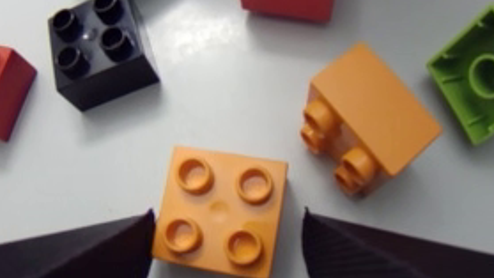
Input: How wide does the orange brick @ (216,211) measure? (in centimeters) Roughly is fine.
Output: Roughly 3 cm
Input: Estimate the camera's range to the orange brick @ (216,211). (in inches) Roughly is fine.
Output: Roughly 4 in
